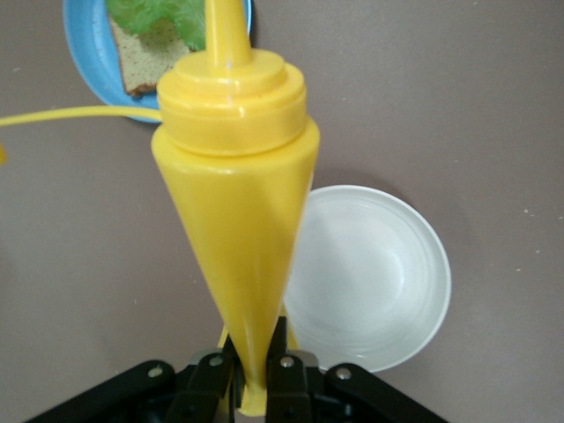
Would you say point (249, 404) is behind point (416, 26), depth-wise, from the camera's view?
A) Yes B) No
B)
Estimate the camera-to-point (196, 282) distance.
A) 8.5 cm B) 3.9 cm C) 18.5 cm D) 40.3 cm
D)
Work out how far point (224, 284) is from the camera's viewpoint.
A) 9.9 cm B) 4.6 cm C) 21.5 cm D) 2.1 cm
A)
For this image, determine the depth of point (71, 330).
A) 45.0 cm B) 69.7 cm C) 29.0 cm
A)
